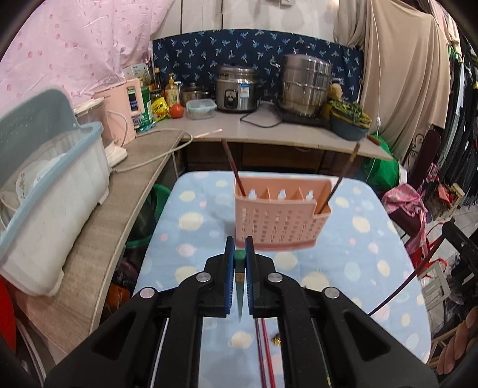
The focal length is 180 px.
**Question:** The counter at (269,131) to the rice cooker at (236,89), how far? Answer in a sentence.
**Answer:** The distance of the counter at (269,131) from the rice cooker at (236,89) is about 305 millimeters.

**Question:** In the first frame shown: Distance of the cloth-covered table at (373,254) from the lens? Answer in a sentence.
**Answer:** By my estimate, the cloth-covered table at (373,254) is 356 millimeters from the camera.

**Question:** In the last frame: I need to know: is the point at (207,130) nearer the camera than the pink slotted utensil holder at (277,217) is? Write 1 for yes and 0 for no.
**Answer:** 0

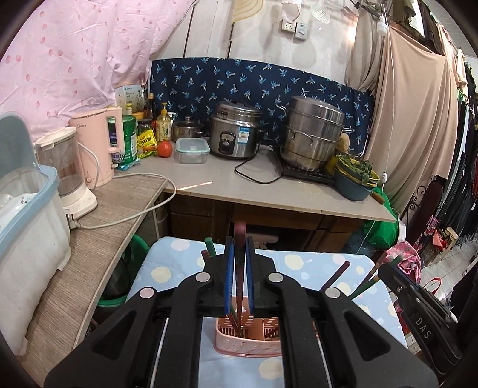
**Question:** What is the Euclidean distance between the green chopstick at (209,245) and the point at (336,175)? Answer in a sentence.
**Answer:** The segment joining the green chopstick at (209,245) and the point at (336,175) has a length of 816 millimeters.

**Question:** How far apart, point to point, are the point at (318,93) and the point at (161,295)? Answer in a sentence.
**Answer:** A string stretched from the point at (318,93) to the point at (161,295) would measure 1201 millimeters.

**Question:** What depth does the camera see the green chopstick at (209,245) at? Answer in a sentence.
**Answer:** The green chopstick at (209,245) has a depth from the camera of 172 millimeters.

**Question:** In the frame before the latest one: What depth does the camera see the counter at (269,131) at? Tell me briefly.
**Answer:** The counter at (269,131) is at a depth of 783 millimeters.

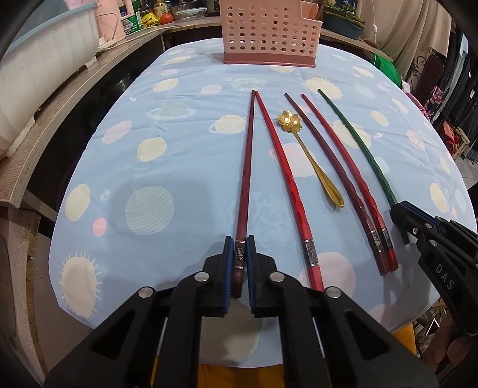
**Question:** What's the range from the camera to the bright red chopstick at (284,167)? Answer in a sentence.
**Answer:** The distance from the camera to the bright red chopstick at (284,167) is 160 millimeters.

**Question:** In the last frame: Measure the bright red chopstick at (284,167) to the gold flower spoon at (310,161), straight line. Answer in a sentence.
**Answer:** The segment joining the bright red chopstick at (284,167) and the gold flower spoon at (310,161) has a length of 30 millimeters.

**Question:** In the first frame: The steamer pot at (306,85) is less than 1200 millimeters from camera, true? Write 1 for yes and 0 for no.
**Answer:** 1

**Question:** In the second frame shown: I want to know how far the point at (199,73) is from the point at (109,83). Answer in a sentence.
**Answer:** distance from the point at (199,73) to the point at (109,83) is roughly 526 millimeters

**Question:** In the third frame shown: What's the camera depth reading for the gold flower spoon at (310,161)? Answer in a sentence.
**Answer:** The gold flower spoon at (310,161) lies at roughly 166 millimeters from the camera.

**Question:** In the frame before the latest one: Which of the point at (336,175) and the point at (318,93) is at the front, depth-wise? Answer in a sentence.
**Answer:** Looking at the point at (336,175) and the point at (318,93), the camera sits closer to the point at (336,175).

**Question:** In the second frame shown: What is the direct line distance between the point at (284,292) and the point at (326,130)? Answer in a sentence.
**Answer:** The actual distance between the point at (284,292) and the point at (326,130) is close to 800 millimeters.

